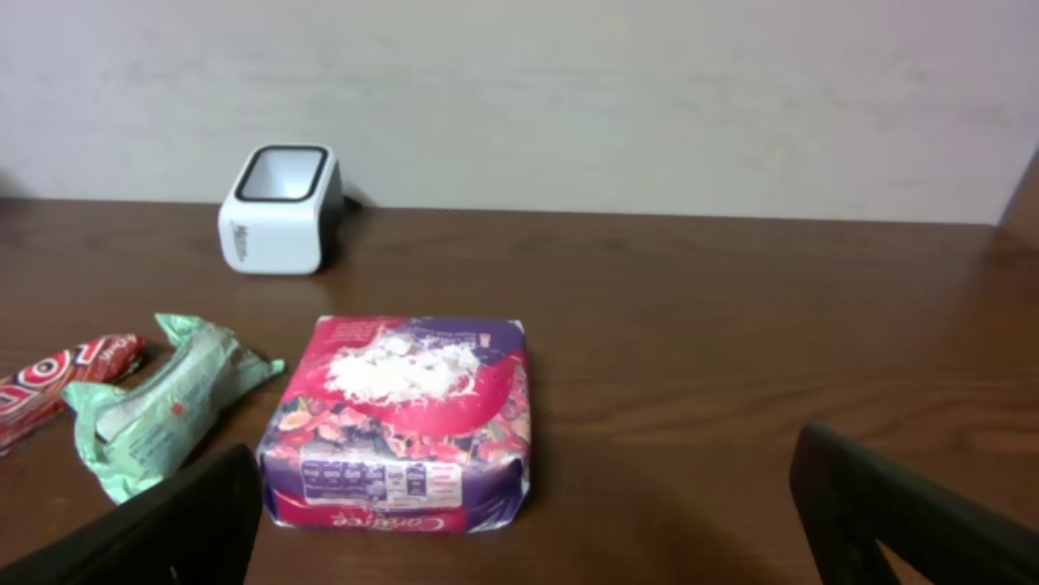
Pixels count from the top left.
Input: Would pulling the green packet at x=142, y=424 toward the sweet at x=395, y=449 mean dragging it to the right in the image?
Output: yes
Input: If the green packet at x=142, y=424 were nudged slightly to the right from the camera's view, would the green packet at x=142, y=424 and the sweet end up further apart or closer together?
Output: closer together
